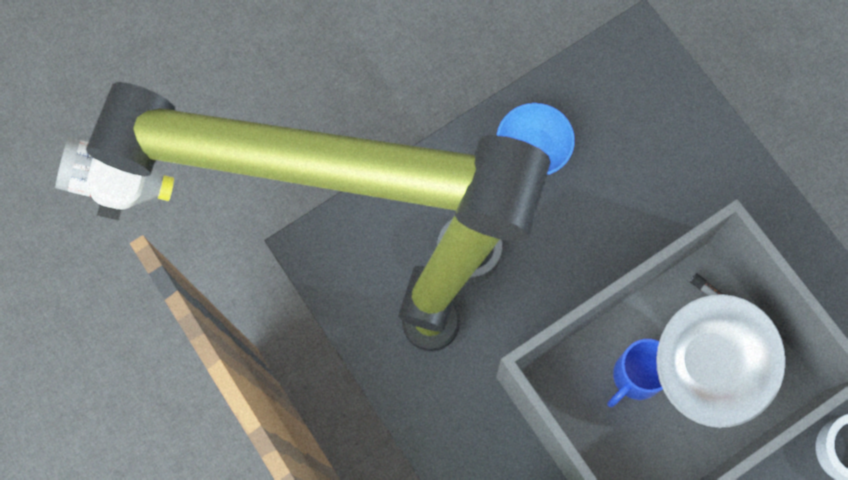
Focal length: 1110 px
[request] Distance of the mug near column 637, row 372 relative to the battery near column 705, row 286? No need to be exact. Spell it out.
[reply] seventeen centimetres
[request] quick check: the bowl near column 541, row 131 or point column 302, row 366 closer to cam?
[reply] the bowl near column 541, row 131
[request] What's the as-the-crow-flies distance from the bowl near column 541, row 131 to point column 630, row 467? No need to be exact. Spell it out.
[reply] fifty-three centimetres
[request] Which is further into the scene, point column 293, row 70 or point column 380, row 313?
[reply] point column 293, row 70
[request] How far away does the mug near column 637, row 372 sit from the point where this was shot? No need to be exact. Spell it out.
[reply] one hundred sixty-four centimetres
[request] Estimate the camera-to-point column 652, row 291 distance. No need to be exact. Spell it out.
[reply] one hundred sixty-eight centimetres
